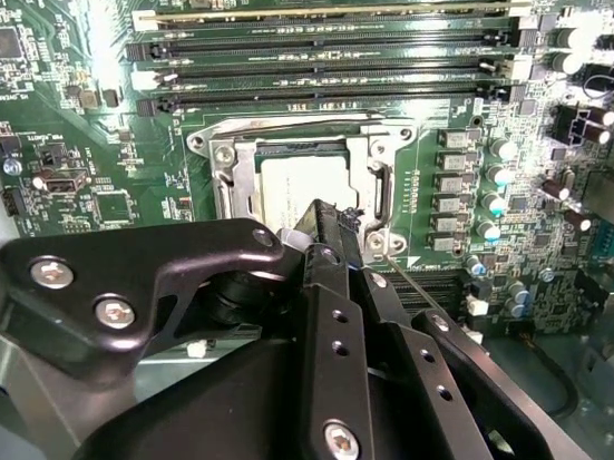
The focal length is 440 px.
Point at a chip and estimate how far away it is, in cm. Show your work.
Location: (5, 46)
Edge pixels: (5, 28), (5, 58)
Span in pixels = 58 - 28 = 30 px
True span ≈ 1.2 cm
Depth = focal length · true span / span in pixels = 440 · 1.2 / 30 = 17.6 cm
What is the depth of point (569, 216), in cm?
21.6
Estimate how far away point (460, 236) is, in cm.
22.3
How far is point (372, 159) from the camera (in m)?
0.200
